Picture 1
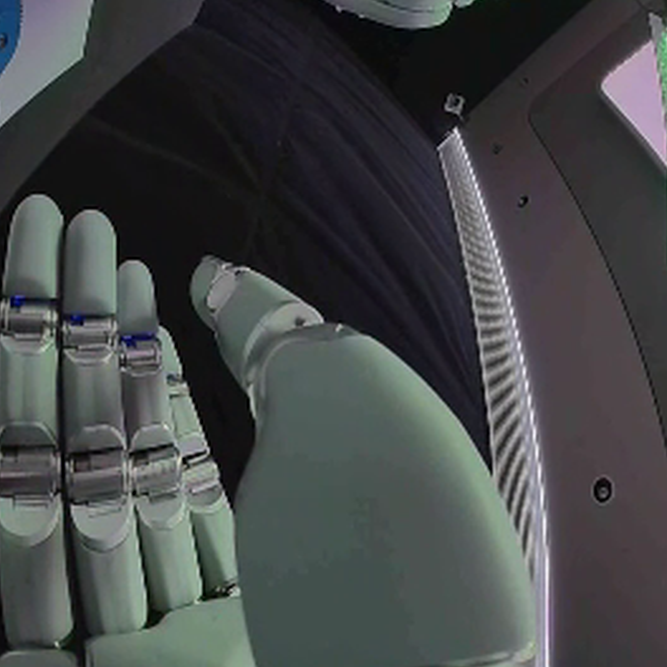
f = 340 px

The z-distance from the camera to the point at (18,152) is 225mm.
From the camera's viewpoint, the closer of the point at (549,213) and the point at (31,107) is the point at (31,107).
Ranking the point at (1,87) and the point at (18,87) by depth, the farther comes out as the point at (18,87).
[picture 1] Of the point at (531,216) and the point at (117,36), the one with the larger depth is the point at (531,216).
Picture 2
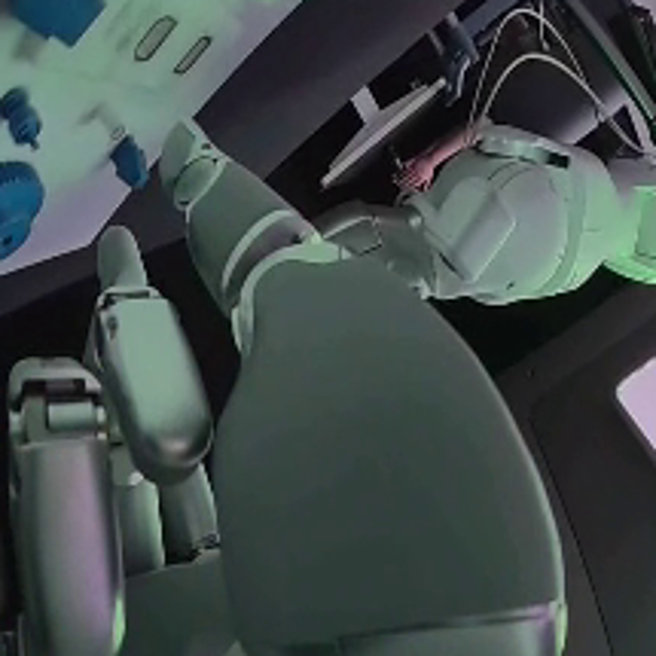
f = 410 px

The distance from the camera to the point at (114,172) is 248mm.
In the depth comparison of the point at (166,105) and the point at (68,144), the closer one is the point at (68,144).
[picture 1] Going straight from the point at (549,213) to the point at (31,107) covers 2299mm.
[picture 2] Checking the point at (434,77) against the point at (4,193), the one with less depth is the point at (4,193).
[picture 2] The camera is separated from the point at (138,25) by 139mm.
